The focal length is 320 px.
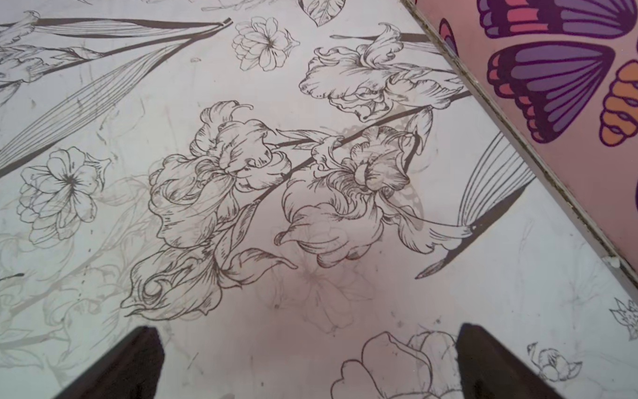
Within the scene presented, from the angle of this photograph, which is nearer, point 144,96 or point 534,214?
point 534,214

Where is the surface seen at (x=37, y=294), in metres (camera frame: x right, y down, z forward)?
(-0.152, 0.047, 0.171)

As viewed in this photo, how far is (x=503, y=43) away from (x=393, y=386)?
26.3 cm

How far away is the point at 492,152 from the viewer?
0.725 feet

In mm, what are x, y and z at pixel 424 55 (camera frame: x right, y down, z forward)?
(88, -113, 258)

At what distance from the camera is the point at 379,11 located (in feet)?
0.92

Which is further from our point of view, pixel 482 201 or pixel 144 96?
pixel 144 96

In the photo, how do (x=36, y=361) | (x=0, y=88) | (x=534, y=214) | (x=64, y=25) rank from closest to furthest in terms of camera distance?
1. (x=36, y=361)
2. (x=534, y=214)
3. (x=0, y=88)
4. (x=64, y=25)

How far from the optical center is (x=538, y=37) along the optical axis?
0.780 ft

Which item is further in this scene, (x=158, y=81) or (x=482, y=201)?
(x=158, y=81)

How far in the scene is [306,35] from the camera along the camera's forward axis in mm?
265

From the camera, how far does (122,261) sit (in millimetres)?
180

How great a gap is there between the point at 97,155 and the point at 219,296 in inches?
5.01

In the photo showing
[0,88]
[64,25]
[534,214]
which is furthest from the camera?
[64,25]

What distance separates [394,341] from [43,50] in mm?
335

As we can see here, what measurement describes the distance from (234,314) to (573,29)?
0.912 ft

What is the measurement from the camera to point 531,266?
0.19 metres

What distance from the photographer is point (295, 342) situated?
168 mm

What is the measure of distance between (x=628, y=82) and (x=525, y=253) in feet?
0.40

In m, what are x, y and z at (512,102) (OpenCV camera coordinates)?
(0.170, -0.081, 0.279)

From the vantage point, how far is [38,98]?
0.23 meters

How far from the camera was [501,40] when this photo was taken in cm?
26.6

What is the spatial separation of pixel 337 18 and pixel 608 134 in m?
0.22
